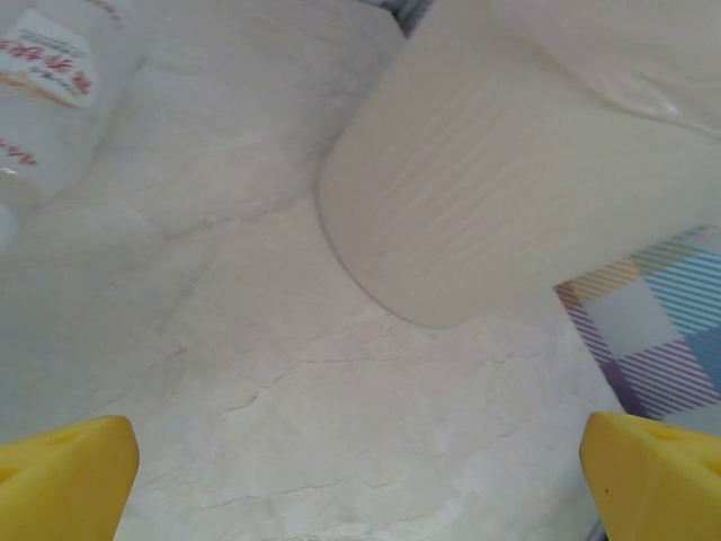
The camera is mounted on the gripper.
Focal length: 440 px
Operator: I'd like to know which is nearer the camera: pixel (699,313) or pixel (319,512). Reply in plain English.
Robot: In this photo, of pixel (699,313) and pixel (319,512), the one closer to the camera is pixel (319,512).
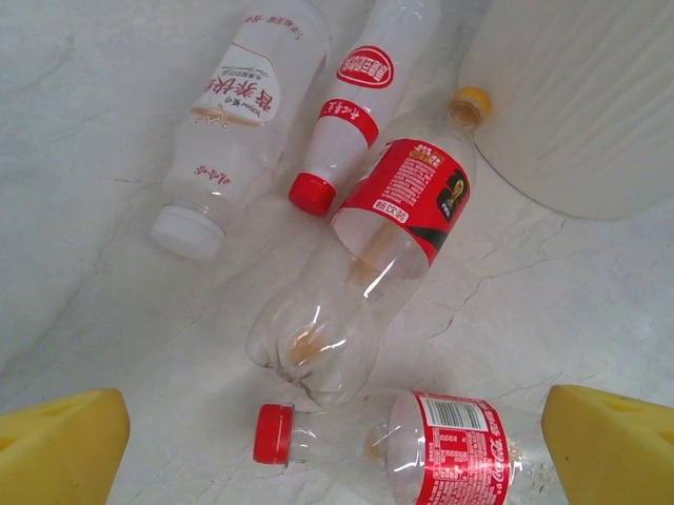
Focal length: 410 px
Operator: I'd like to know which is nearer the camera: pixel (294,475) or pixel (535,143). Reply in plain English.
Robot: In this photo, of pixel (294,475) and pixel (535,143), the one closer to the camera is pixel (294,475).
